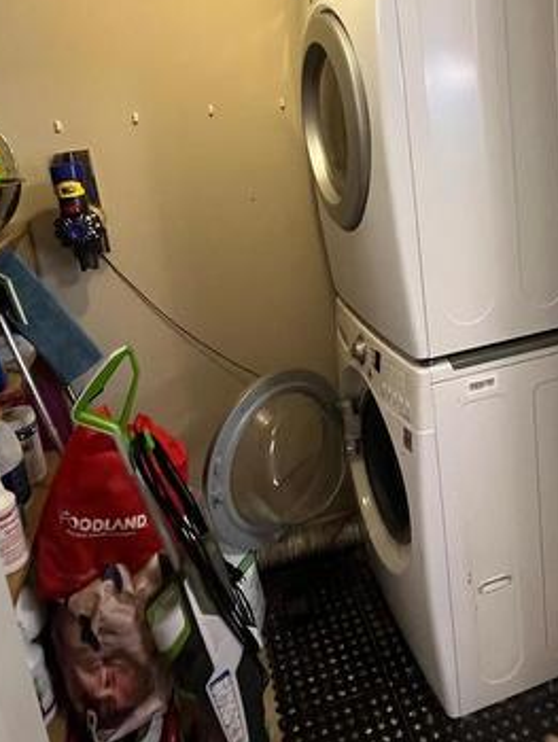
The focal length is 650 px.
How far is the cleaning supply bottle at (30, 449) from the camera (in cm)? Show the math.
Edges: (11, 407), (43, 482)
Real size ~ 18.3 cm
Apparent size = sqrt((43 - 11)**2 + (482 - 407)**2) = 82 px
Depth = focal length * real size / apparent size = 650 * 18.3 / 82 = 145.1 cm
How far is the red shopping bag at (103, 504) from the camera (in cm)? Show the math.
Edges: (77, 426), (77, 592)
Real size ~ 32.4 cm
Apparent size = 592 - 426 = 166 px
Depth = focal length * real size / apparent size = 650 * 32.4 / 166 = 126.9 cm
